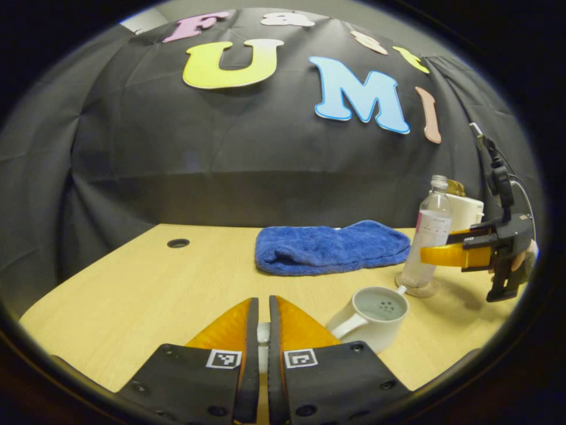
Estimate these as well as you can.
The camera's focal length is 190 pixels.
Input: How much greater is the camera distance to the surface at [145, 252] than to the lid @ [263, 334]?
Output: about 0.256 m
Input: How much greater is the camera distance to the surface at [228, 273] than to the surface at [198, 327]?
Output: about 0.140 m
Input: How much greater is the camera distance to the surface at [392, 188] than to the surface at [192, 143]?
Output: about 0.109 m
